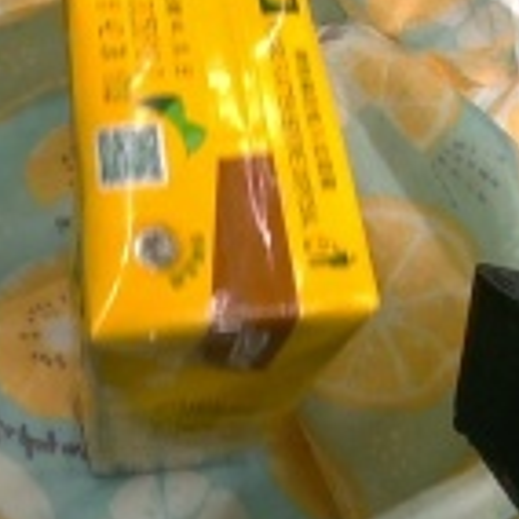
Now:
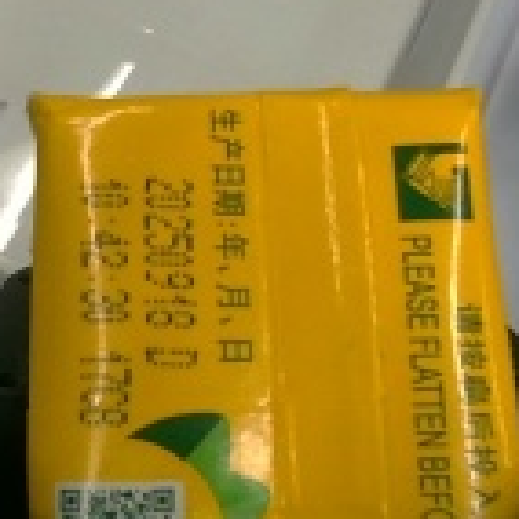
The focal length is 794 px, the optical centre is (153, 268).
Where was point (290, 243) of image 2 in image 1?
moved
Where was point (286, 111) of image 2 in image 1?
moved
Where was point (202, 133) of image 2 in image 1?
moved
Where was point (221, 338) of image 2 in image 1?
moved
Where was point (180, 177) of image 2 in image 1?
moved
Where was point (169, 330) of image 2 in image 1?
moved
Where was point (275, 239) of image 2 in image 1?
moved
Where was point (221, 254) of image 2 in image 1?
moved
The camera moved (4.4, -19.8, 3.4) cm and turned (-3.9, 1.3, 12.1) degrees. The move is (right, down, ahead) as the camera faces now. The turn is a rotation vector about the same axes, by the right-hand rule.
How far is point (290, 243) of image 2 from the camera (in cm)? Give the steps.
Same point in image 1: it moved, so can't triangulate
Depth by eye ≈ 6.8 cm
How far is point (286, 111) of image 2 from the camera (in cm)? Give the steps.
Same point in image 1: it moved, so can't triangulate
Depth by eye ≈ 7.0 cm
